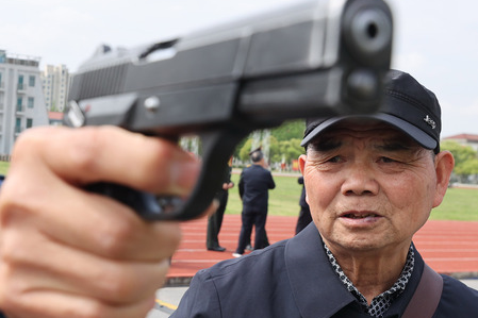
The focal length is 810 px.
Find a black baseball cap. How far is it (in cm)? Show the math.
Pixel: (396, 112)
Opposite edges: (306, 121), (440, 107)
Size in pixels = sqrt((440 - 306)**2 + (121 - 107)**2) = 135 px
Actual size ~ 16.9 cm
Depth = focal length * actual size / size in pixels = 810 * 16.9 / 135 = 101.4 cm
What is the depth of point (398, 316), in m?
1.020
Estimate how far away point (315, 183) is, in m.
1.095
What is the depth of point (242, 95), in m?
0.581
